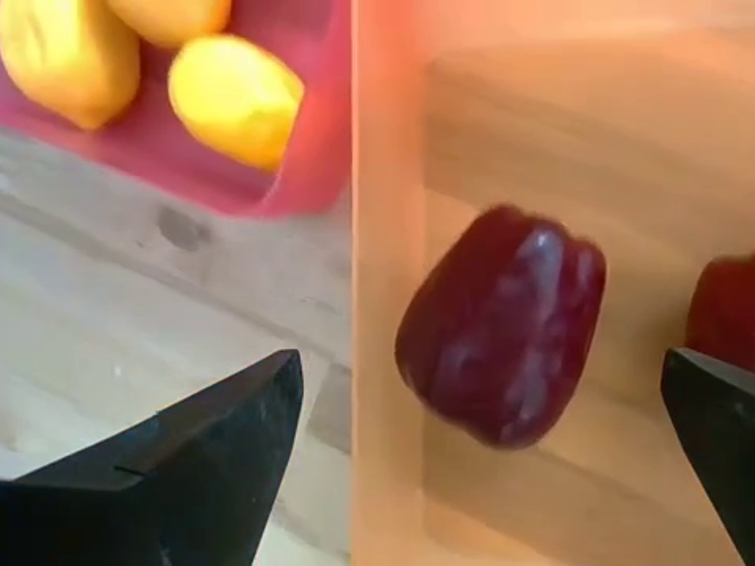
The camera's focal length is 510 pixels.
If I tell a helper to swap the red fruit at [496, 329] with the yellow lemon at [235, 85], in which direction would they carry the yellow lemon across the image, right or left?

Right.

If the photo were rotated a quarter turn clockwise, would the yellow lemon end up nearer the bottom or top?

Top.

